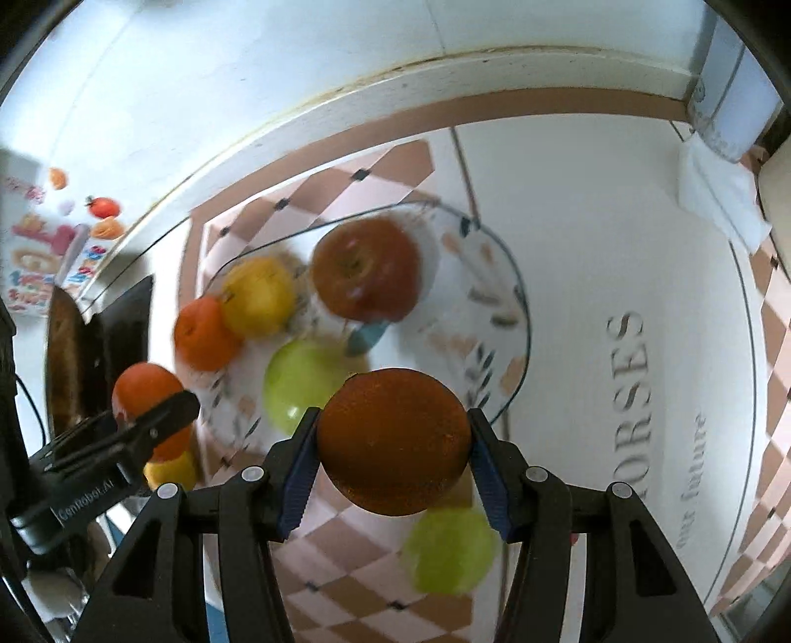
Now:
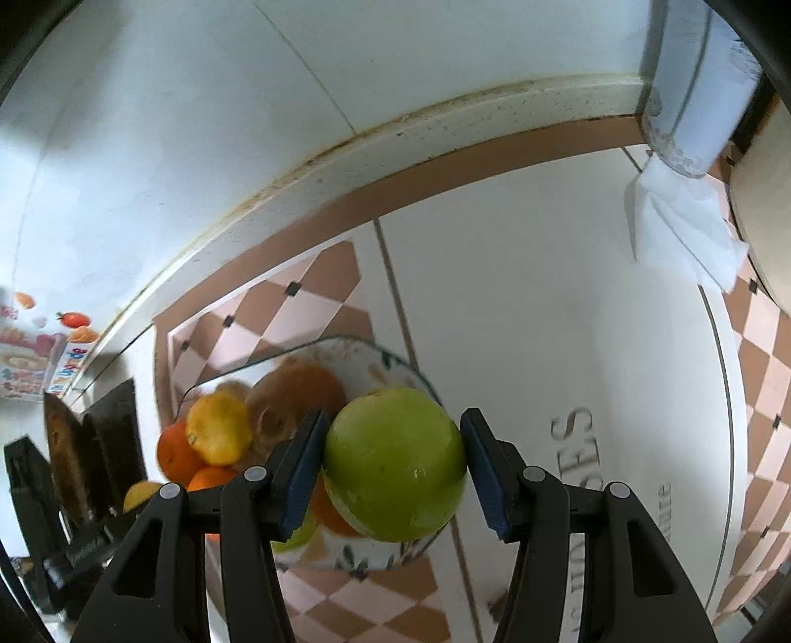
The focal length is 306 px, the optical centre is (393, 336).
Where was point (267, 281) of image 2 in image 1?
[332, 168]
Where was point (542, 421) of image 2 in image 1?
[599, 317]
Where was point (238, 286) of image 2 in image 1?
[296, 174]
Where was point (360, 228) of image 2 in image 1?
[436, 132]
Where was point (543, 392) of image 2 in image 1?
[601, 290]
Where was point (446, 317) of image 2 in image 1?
[515, 210]
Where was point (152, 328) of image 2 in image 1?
[187, 221]
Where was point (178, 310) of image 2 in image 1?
[221, 201]
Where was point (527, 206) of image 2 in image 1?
[589, 140]
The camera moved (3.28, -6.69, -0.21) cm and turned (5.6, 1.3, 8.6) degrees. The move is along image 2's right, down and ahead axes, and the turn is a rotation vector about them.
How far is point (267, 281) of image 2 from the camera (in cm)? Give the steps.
In image 1: (332, 168)
Lens distortion: too large to triangulate
Depth by eye: about 25.6 cm
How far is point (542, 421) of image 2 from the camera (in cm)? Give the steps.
In image 1: (599, 317)
Lens distortion: too large to triangulate
Depth by eye: about 16.7 cm
